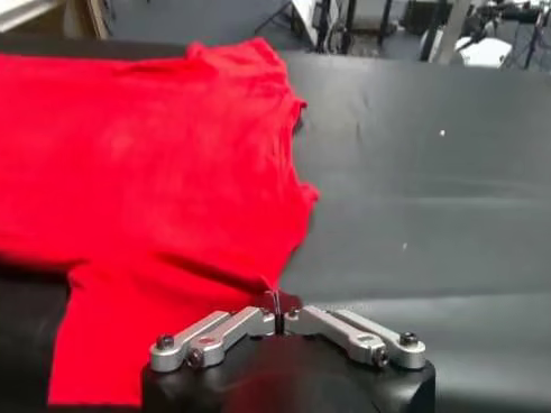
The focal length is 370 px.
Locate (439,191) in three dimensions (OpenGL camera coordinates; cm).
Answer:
(16.7, 1.5, -38.7)

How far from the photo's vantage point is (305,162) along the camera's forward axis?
422 millimetres

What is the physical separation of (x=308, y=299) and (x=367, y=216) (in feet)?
0.37

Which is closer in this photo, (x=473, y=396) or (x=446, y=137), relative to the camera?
(x=473, y=396)

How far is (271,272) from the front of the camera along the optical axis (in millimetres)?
296

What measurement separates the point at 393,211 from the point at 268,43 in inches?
121.58

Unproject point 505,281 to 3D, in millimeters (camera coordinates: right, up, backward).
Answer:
(184, -60, -303)

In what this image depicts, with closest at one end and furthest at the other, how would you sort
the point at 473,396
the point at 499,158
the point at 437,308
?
the point at 473,396 < the point at 437,308 < the point at 499,158

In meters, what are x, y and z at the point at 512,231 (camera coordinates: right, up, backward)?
(0.215, -0.023, -0.345)

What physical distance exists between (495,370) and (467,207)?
0.17 m

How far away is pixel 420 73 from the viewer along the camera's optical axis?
60.9 cm

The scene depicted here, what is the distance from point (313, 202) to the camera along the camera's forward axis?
368 mm

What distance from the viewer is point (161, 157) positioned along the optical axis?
0.41m

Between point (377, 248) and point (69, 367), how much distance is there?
25.3 cm

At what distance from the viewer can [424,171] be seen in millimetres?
413

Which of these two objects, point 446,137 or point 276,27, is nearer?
point 446,137

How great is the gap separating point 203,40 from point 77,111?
298.6cm

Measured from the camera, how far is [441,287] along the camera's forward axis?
0.971 ft

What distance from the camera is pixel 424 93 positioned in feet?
1.83

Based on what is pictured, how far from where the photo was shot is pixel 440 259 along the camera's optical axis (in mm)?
318

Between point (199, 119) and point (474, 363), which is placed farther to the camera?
point (199, 119)

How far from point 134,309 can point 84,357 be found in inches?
1.77

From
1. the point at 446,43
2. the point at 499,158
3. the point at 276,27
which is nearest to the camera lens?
the point at 499,158
